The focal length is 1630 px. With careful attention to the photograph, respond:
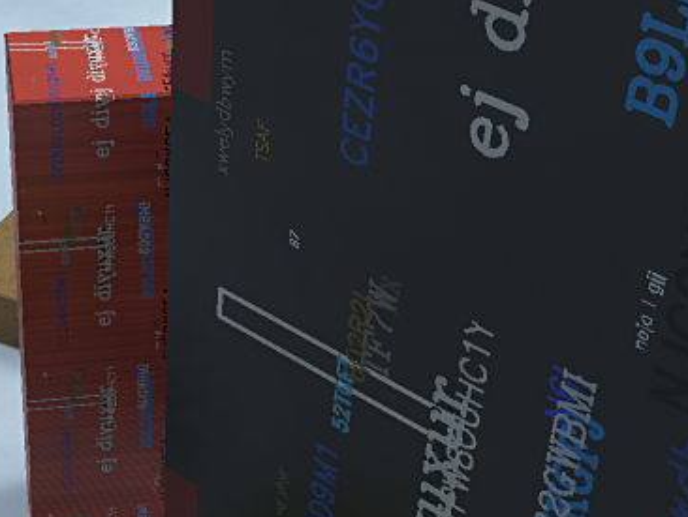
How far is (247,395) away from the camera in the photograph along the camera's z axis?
1.199ft

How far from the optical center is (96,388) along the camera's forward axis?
0.478m

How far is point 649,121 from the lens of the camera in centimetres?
26.6

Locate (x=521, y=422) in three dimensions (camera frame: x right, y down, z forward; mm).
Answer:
(34, 31, 316)

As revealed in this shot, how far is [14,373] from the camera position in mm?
589

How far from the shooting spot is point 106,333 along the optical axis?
467mm

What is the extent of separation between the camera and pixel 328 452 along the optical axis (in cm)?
35.7

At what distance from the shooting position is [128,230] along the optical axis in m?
0.447

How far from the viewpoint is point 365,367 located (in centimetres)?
33.6

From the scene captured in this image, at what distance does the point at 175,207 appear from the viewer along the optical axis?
352mm
